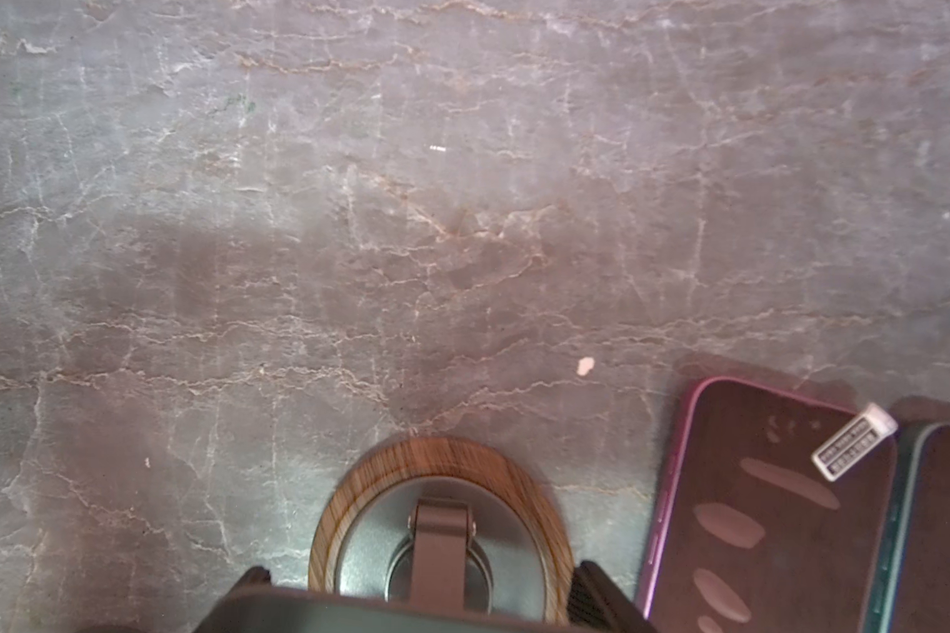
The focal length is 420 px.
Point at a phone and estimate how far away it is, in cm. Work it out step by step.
Location: (765, 537)
Opposite edges: (650, 536), (870, 581)
Size in the image = √((870 − 650)² + (581 − 536)²) = 225 px
True size ≈ 7.4 cm
Depth = focal length × true size / size in the image = 420 × 7.4 / 225 = 13.8 cm
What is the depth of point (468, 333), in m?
0.163
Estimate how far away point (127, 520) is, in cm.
16.0
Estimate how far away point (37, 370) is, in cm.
16.5
